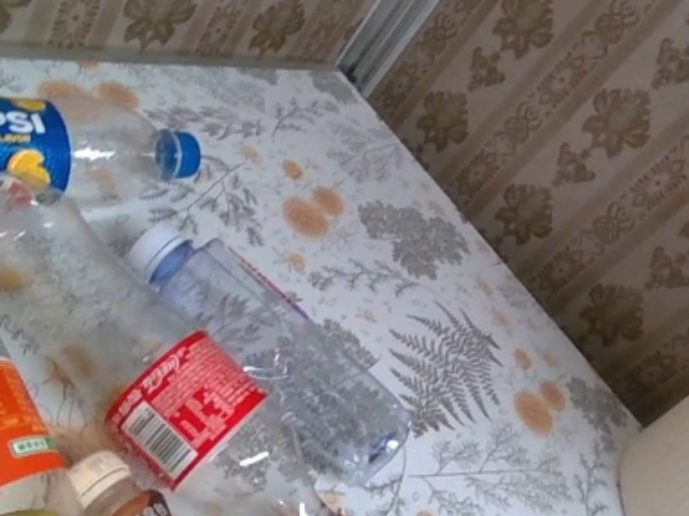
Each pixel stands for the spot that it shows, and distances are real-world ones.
Straight-line distance, point (85, 258) to point (159, 26): 12 inches.
The extra depth of point (238, 17) over point (45, 479) is 15 inches.
In the real scene, point (45, 479) and point (538, 423) are separated by 15 inches, point to point.
